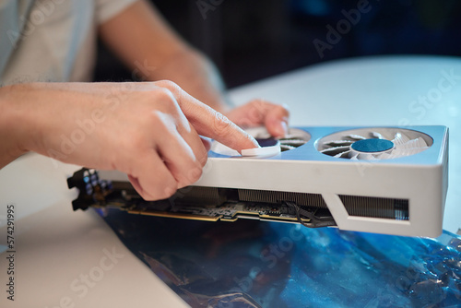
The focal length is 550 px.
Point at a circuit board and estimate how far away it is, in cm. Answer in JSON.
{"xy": [201, 202], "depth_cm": 42.3}
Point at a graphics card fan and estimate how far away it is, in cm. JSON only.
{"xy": [374, 143], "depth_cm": 39.3}
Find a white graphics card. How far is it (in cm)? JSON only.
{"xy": [313, 181], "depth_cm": 36.7}
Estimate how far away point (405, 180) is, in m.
0.341
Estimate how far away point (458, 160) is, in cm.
50.8
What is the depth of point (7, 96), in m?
0.384
